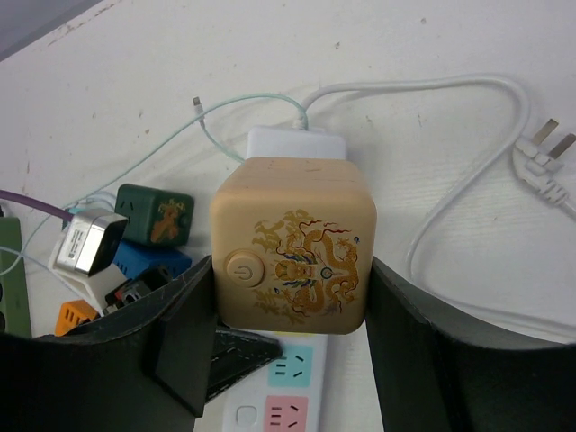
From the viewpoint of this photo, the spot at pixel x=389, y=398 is 107 mm away.
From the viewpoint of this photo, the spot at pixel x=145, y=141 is 428 mm away.
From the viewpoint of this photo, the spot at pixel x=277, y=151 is 271 mm away.
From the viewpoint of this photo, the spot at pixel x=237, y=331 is 261 mm away.
